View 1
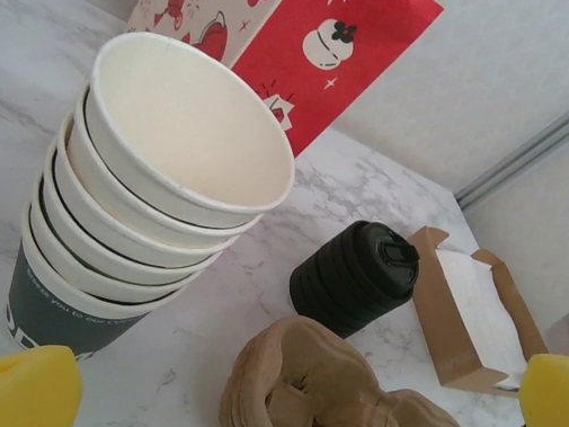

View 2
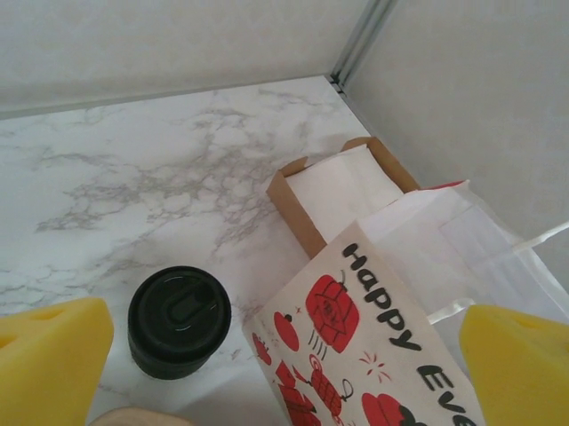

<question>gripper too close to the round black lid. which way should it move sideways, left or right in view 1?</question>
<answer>left</answer>
